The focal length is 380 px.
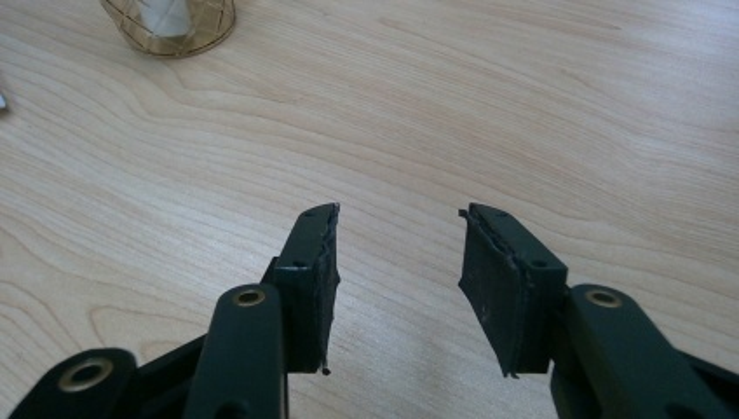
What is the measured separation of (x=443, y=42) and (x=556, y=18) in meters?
0.080

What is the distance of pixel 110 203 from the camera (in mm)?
174

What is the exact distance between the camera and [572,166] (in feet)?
0.596

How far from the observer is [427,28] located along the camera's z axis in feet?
0.789

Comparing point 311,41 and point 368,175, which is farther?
point 311,41

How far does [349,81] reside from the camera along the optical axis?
8.47 inches

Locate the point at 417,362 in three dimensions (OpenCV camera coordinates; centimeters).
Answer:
(1.8, 5.5, 13.6)

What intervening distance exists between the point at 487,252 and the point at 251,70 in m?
0.188

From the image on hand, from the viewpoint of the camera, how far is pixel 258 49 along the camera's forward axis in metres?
0.231

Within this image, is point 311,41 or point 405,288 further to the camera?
point 311,41

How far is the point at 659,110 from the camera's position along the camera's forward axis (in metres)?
0.200

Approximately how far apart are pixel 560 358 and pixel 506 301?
14mm

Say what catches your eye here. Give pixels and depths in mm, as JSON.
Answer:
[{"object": "cup", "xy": [169, 21], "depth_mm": 213}]

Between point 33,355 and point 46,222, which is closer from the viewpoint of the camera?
point 33,355

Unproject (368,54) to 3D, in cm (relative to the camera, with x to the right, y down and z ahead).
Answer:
(0.0, -9.2, 22.7)

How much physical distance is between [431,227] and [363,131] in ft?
0.210

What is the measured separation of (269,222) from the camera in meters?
0.167

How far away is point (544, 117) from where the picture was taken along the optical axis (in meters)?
0.198
